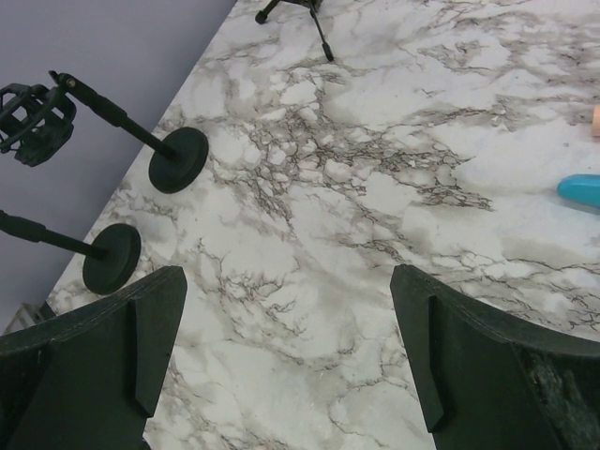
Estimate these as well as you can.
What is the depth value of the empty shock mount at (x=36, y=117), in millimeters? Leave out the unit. 369
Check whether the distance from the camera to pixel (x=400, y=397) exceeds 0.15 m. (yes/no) yes
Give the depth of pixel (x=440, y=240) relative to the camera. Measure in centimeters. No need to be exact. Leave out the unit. 33
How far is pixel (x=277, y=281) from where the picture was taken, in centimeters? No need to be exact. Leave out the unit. 40
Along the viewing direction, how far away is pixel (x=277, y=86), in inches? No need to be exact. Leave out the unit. 21
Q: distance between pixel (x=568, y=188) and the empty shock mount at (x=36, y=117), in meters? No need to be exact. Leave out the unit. 0.49
